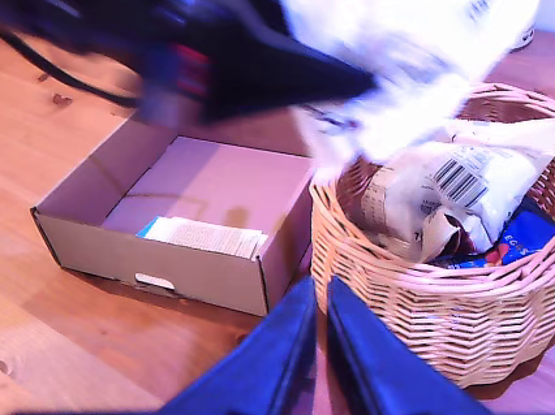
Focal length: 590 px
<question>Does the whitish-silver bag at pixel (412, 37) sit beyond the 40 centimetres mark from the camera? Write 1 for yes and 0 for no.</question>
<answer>0</answer>
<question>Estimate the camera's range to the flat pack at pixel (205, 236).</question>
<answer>Around 51.1 centimetres.</answer>
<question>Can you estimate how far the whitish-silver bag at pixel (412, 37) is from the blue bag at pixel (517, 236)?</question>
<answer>Around 21.5 centimetres.</answer>
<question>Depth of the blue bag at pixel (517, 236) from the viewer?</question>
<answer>Around 41.1 centimetres.</answer>
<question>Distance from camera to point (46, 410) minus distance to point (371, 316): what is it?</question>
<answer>Around 31.1 centimetres.</answer>
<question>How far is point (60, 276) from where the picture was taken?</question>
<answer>Around 51.3 centimetres.</answer>
